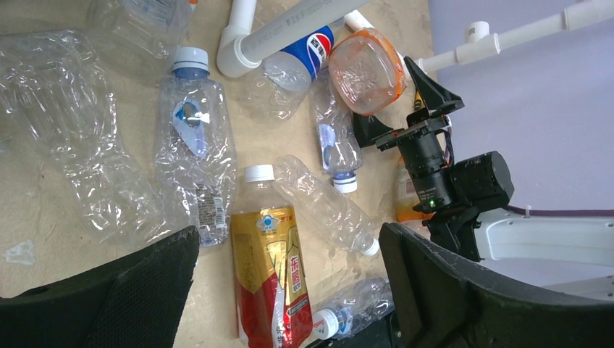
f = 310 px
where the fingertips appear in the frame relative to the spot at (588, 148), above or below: below
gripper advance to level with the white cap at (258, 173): 5.1in
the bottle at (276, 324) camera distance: 11.3in
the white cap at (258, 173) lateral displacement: 1.7in left
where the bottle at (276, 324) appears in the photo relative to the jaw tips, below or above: below
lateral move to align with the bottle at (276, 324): 1.0in left
